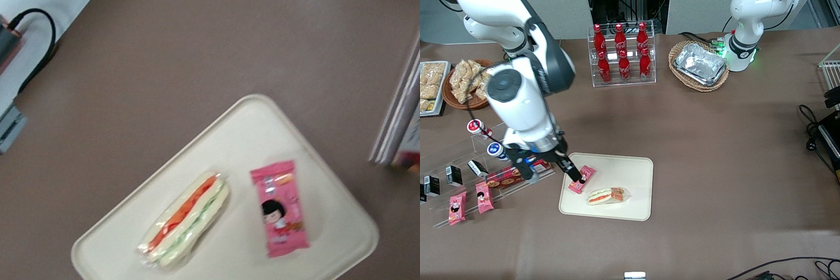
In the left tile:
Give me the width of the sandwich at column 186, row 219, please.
6.0cm
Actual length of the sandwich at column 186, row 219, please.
16.7cm
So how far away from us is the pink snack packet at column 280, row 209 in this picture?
45.2cm
